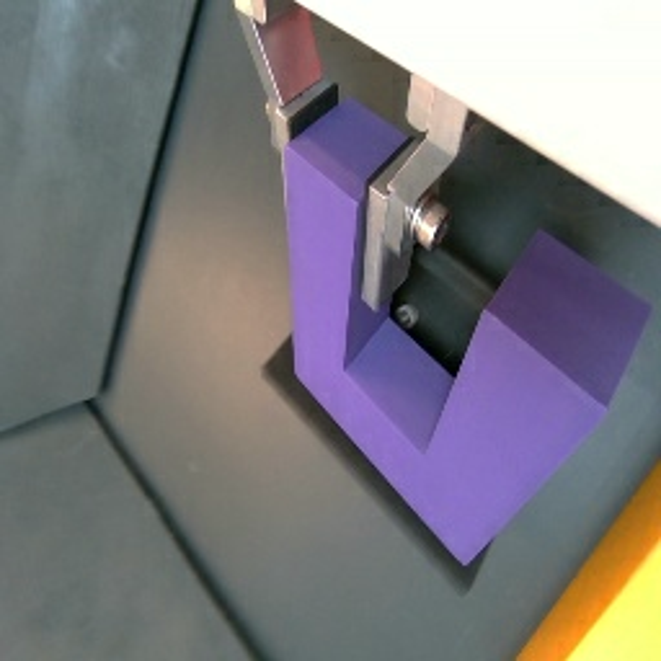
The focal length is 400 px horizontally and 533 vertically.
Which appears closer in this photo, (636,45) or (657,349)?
(636,45)

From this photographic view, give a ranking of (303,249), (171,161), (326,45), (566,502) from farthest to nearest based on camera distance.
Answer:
(171,161)
(326,45)
(566,502)
(303,249)

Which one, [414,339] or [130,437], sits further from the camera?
[130,437]

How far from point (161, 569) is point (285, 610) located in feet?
0.317

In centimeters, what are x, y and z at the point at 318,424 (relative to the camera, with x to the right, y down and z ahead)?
(-0.2, 3.4, 19.2)

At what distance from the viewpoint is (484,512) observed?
133 millimetres

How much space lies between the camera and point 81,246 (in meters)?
0.287

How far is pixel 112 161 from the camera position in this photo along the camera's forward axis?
0.890 ft

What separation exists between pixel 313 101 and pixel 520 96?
7.5cm

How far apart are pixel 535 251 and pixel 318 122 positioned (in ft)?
0.233

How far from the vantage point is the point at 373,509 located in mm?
222

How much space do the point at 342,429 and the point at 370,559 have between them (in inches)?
2.82

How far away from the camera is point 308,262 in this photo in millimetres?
145

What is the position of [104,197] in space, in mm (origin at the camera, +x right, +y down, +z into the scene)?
(-152, -69, 278)

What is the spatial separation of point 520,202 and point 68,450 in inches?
13.71

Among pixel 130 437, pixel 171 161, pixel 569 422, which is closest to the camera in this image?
pixel 569 422

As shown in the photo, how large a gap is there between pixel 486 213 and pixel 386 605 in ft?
0.541

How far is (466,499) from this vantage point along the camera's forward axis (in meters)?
0.138

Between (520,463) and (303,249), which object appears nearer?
(520,463)

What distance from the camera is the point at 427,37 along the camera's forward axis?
0.074 meters

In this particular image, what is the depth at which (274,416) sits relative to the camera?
251 mm

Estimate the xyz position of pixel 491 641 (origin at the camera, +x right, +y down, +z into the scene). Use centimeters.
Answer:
(8.3, 11.5, 19.6)

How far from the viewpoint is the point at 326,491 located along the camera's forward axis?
0.237 meters
